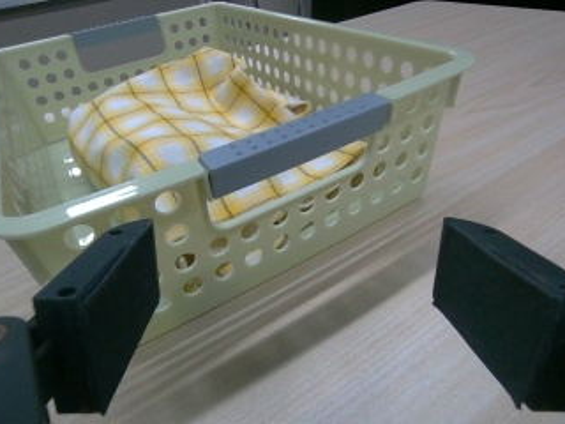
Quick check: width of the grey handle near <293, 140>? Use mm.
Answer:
15
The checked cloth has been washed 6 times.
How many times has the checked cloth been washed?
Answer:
6 times.
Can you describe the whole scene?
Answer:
A pale plastic basket with perforated sides and grey handles sits on a light wood-look surface. A yellow and white checked cloth lies inside it. Two dark gripper fingers reach in from the left and right edges of the view.
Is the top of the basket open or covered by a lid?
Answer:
Open, with no lid.
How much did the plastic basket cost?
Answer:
Can't tell from the photo.
